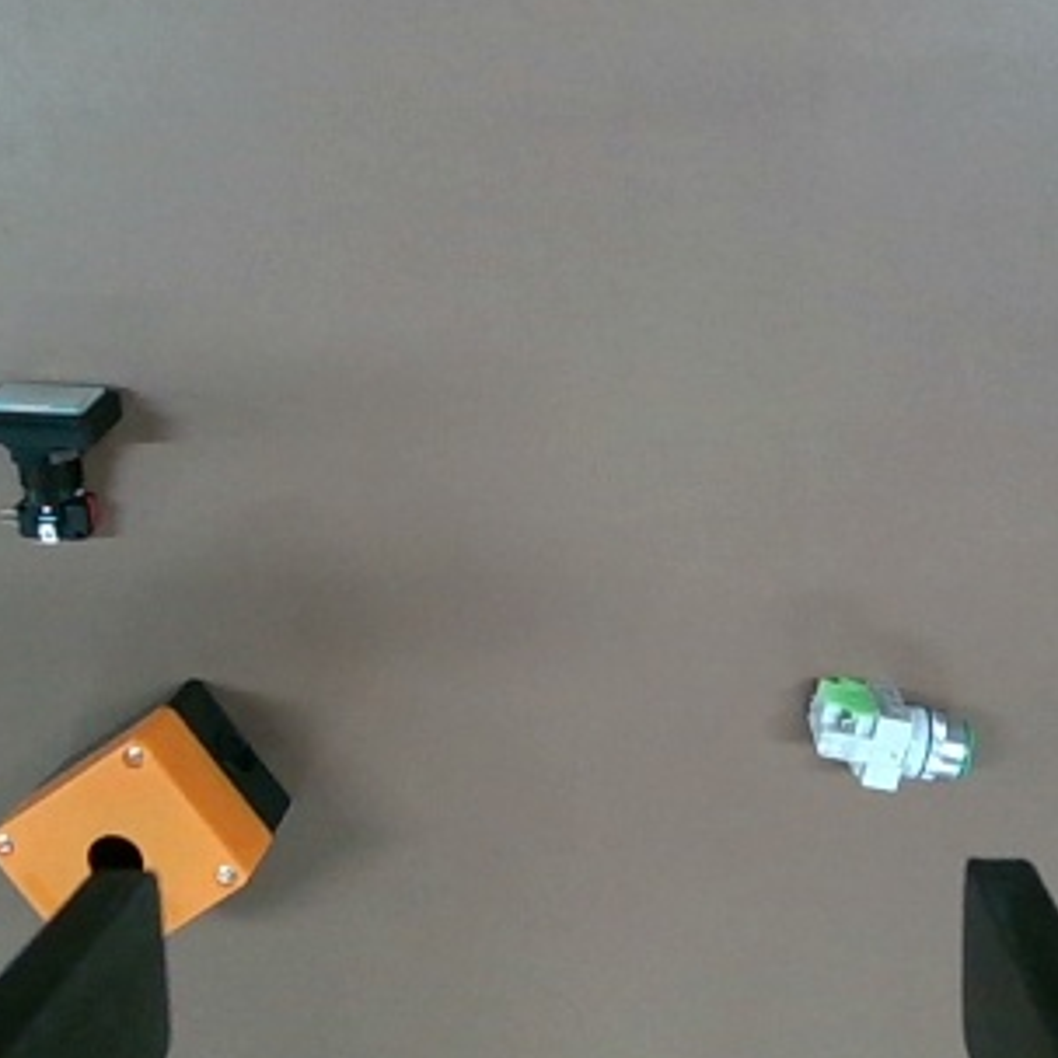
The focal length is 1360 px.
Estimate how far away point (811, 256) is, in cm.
53.1
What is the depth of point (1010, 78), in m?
0.52
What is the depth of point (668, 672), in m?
0.56
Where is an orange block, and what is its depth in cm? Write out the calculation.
Location: (176, 797)
Opposite edges: (87, 756), (203, 909)
Size in the image = √((203 − 87)² + (909 − 756)²) = 192 px
True size ≈ 7.4 cm
Distance = focal length × true size ÷ size in the image = 1360 × 7.4 ÷ 192 = 52.4 cm
